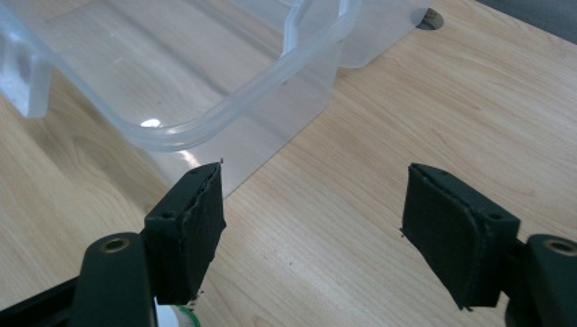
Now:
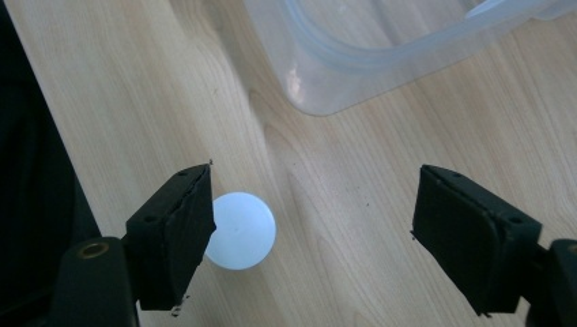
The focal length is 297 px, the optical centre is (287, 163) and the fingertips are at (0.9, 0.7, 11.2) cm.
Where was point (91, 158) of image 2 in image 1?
out of view
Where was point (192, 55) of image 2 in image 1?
[83, 198]
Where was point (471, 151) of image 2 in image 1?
[362, 177]
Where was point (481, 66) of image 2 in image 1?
[336, 112]
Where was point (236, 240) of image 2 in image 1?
out of view
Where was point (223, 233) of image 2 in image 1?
out of view
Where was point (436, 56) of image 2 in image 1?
[291, 114]
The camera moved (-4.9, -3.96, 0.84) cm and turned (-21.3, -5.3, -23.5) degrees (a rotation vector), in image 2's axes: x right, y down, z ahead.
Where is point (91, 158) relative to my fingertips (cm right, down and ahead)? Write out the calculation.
Match in image 1: out of view, so can't triangulate
Depth by eye ≈ 20.6 cm
Right of the camera = (x - centre x) * depth / focal length = (91 - 287) * 20.6 / 297 = -13.6 cm
Down from the camera = (y - centre y) * depth / focal length = (158 - 163) * 20.6 / 297 = -0.3 cm
Offset = (right, down, depth) - fingertips = (-13.6, -0.3, 20.6) - (0.9, 0.7, 11.2) = (-14.5, -1.0, 9.4) cm
Is that point where the fingertips would close? no
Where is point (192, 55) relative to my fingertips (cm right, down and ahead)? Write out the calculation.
Match in image 1: (83, 198)
Lens distortion: small
Without the rotation = (83, 198) rotated by (21.3, 5.3, 23.5) degrees = (133, 8)
Parallax in x = 133 - 192 = -59 px
Pixels from centre = 133 - 287 = -154 px
Depth = (focal length * move right - pixels from centre * move ahead) / parallax = (297 * (-4.9) - (-154) * 0.84) / (-59) = (-1455.3 - (-129.36)) / (-59) = -1325.94 / (-59) = 22.5 cm
Right of the camera = (x - centre x) * depth / focal length = (192 - 287) * 22.5 / 297 = -7.2 cm
Down from the camera = (y - centre y) * depth / focal length = (55 - 163) * 22.5 / 297 = -8.2 cm
Offset = (right, down, depth) - fingertips = (-7.2, -8.2, 22.5) - (0.9, 0.7, 11.2) = (-8.1, -8.9, 11.3) cm
Is that point where the fingertips would close? no
